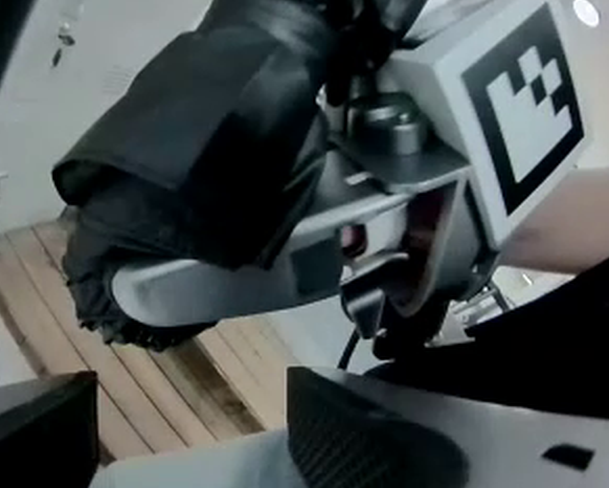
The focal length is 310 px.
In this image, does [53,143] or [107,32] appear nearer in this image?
[107,32]

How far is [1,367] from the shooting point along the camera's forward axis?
1.509ft

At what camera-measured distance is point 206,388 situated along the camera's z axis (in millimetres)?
849

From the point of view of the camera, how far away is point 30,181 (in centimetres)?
48.7

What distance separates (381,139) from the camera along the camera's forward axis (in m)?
0.118

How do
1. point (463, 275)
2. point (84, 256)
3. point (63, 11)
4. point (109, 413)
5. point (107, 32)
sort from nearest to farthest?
point (84, 256) < point (463, 275) < point (63, 11) < point (107, 32) < point (109, 413)

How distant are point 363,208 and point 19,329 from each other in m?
0.752

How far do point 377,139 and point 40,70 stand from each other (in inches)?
19.80

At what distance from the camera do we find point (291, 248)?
0.109 meters

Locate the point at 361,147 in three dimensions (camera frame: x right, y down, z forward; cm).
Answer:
(2.3, -3.6, 12.2)

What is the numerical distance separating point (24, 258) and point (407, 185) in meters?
0.829

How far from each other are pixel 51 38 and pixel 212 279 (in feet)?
1.537

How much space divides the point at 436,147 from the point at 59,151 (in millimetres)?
681

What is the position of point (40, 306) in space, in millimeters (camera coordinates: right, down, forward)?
(-586, 161, 548)

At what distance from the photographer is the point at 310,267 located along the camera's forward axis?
4.53 inches

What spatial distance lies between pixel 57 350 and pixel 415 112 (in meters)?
0.772

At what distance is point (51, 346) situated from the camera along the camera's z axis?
1.744 feet

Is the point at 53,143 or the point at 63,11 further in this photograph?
the point at 53,143

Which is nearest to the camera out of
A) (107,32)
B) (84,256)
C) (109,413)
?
(84,256)

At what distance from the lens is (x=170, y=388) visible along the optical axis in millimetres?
750

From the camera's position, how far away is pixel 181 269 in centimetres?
10.3

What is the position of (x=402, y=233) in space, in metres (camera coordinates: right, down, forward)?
(0.040, -0.004, 0.132)
